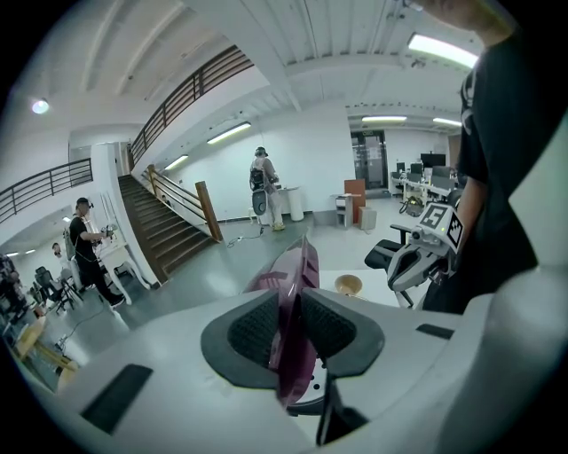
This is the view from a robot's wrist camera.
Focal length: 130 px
Query: How far does point (287, 191) sit from point (391, 169), in meters?
Result: 4.23 meters
Query: Depth of point (359, 158) from the viewer, in meters?
Result: 4.62 meters
Query: Along the viewing direction, how far away is point (313, 167), in meters?
Result: 2.84 meters
Query: How much distance separates the camera from point (287, 191), in meters?
Result: 2.74 meters
Query: Measured from the camera, is point (391, 169) farther than point (222, 121)? Write 1 for yes and 0 for no.
Result: 1
Query: Please tell me the depth of point (361, 197) as seen from the camera. Answer in meters.
Result: 2.68 meters
